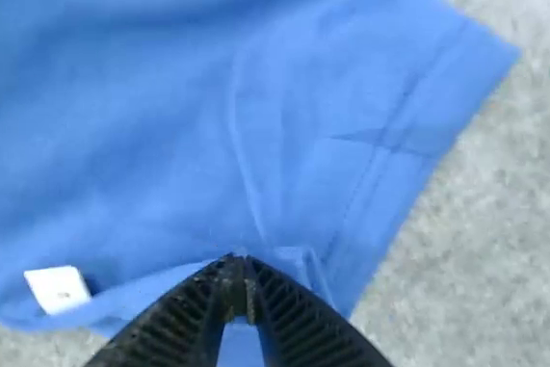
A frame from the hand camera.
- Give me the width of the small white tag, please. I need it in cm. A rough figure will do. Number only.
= 2
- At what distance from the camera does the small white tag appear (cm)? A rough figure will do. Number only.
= 16
